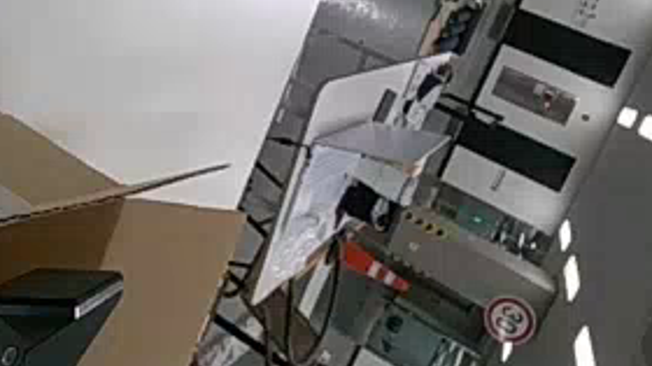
How far does the camera sit from the round sign seen at (508, 315)?
Answer: 4.64 meters from the camera.
How much is the width of the round sign seen at (508, 315)?
Answer: Close to 0.44 meters.
